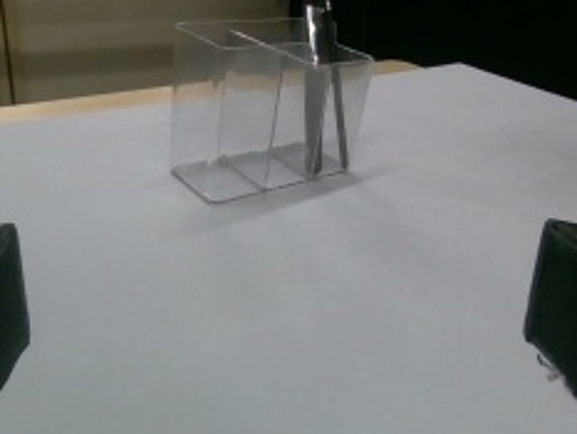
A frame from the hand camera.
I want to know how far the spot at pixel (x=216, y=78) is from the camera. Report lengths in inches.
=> 11.9
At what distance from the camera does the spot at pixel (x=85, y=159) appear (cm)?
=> 37.0
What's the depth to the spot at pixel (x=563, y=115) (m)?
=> 0.606
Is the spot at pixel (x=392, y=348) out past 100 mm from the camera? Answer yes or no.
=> Yes
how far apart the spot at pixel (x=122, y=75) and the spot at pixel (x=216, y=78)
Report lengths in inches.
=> 57.5
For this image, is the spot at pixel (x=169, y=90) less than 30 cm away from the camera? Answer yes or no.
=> No
